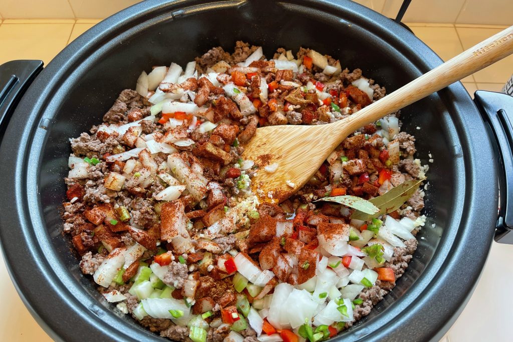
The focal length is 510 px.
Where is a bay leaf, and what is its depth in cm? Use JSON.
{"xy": [390, 200], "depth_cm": 37.1}
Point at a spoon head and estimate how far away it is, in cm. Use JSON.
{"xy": [287, 158], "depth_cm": 39.9}
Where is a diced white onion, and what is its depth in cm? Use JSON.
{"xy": [170, 193], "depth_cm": 36.9}
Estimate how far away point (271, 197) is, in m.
0.390
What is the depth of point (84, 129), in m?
0.400
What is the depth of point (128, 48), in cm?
40.3
